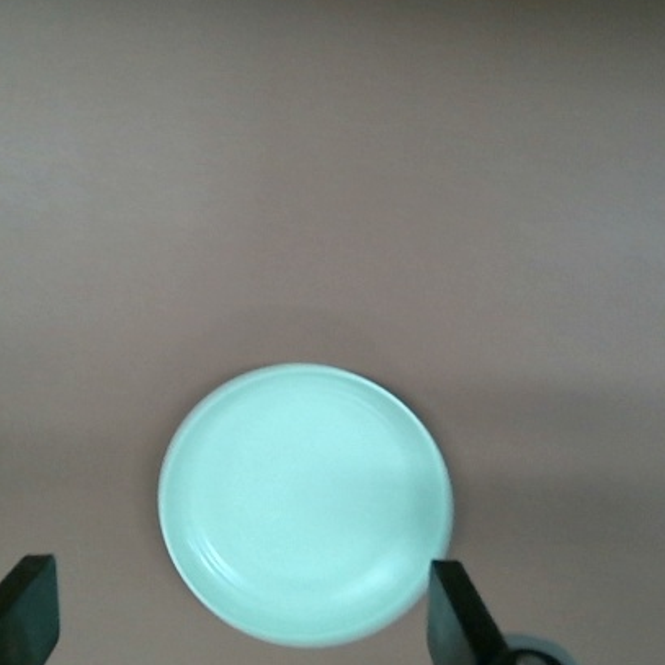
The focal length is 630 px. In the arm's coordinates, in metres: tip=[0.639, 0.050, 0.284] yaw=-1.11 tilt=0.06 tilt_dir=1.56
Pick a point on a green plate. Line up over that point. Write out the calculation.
Green plate: at (306, 504)
Going straight down, the gripper lands at: (293, 395)
Gap right in the image ≈ 0.007 m
Gap up in the image ≈ -0.080 m
Image right, in the arm's axes = (cos(yaw), sin(yaw)) = (cos(-1.11), sin(-1.11)) = (0.445, -0.896)
Image up, in the arm's axes = (-sin(yaw), cos(yaw)) = (0.896, 0.445)
Move = gap right × image right + gap up × image up = 0.007 × (0.445, -0.896) + (-0.080) × (0.896, 0.445) = (-0.069, -0.042) m
Goal = tip + move = (0.639, 0.050) + (-0.069, -0.042) = (0.570, 0.008) m
Length of the move = √((-0.069)² + (-0.042)²) = 0.081 m
Lined up before moving (within 0.02 m)? 0.081 ≥ 0.02, so no
